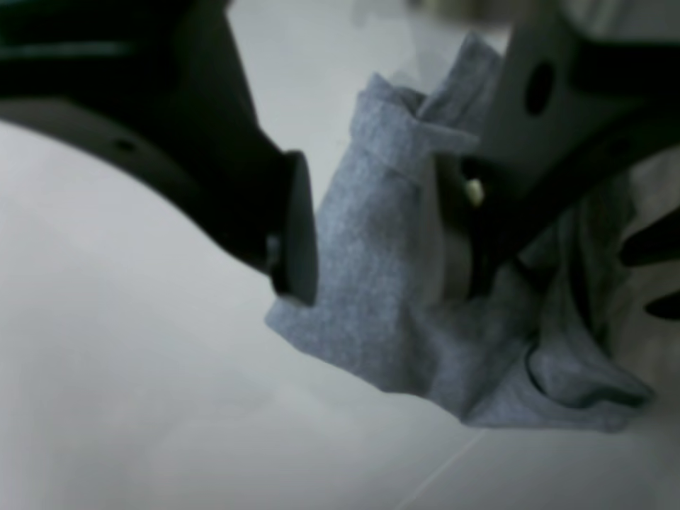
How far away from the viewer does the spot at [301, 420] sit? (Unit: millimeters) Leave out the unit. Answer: 276
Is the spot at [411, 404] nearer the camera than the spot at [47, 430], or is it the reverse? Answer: spot at [47, 430]
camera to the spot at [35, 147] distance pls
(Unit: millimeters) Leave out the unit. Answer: 203
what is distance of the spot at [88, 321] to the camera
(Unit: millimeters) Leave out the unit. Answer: 230
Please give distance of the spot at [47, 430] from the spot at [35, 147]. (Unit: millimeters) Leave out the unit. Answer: 165
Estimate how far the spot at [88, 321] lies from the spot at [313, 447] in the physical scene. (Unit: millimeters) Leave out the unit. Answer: 170
